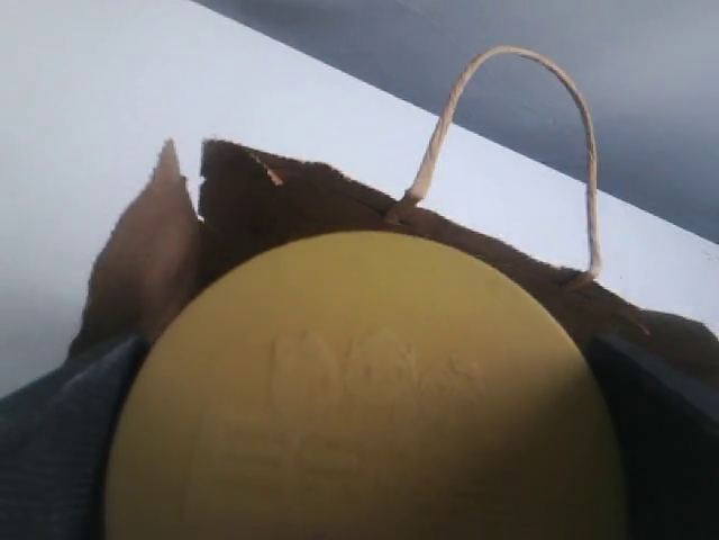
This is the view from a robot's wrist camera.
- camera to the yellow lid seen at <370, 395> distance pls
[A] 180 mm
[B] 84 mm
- B
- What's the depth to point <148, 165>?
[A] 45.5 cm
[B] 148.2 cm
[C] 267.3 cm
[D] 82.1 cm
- A
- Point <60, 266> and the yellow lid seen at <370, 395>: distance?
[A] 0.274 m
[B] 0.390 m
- B
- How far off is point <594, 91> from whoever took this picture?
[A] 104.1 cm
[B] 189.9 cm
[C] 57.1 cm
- C
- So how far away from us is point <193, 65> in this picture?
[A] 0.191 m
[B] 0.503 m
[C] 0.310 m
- B
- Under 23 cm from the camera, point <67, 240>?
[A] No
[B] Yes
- A
